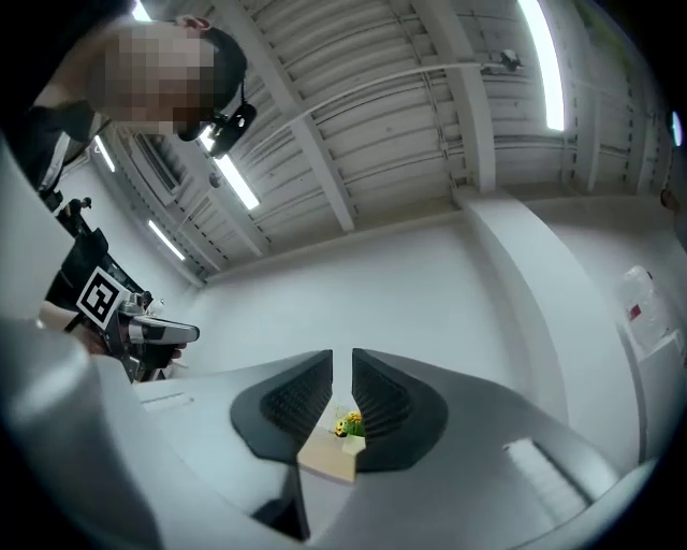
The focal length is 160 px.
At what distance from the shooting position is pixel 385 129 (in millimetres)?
1336

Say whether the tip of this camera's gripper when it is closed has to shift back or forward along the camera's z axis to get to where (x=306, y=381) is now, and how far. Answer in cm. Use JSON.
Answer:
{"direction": "back", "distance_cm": 3.0}

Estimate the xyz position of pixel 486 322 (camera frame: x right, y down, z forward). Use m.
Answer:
(0.913, 0.330, 0.795)

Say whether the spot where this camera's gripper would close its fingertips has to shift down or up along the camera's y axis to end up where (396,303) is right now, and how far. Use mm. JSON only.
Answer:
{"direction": "down", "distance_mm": 197}

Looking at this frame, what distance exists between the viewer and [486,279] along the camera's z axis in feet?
3.172

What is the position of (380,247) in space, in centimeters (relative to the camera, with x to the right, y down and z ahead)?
(40.6, -24.4, 167.8)

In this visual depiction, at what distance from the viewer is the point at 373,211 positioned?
2041mm

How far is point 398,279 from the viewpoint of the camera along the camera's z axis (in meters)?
1.313

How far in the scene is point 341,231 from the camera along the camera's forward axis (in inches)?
80.48

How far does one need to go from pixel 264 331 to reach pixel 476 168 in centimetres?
277.9

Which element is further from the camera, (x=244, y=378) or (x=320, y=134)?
(x=320, y=134)

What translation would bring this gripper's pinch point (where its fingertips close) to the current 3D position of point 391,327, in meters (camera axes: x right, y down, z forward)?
(0.350, 0.344, 0.966)

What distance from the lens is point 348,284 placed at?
1.521 metres

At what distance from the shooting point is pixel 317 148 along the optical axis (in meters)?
1.367

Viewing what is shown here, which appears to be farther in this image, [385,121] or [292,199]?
[292,199]

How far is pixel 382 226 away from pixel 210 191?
2366mm

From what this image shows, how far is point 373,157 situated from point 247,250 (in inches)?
109.73

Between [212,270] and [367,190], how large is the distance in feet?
14.555

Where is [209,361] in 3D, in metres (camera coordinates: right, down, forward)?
(-1.700, 1.169, 1.568)

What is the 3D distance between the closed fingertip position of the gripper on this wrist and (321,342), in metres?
1.238

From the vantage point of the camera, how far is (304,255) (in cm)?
221.4

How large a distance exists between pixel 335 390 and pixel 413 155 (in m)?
2.273

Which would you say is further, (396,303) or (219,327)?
(219,327)

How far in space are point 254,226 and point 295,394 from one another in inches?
112.81

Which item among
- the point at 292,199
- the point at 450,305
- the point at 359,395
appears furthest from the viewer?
the point at 292,199

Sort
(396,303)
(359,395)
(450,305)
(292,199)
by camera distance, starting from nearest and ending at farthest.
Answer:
(359,395), (450,305), (396,303), (292,199)

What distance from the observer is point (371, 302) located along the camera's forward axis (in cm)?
127.4
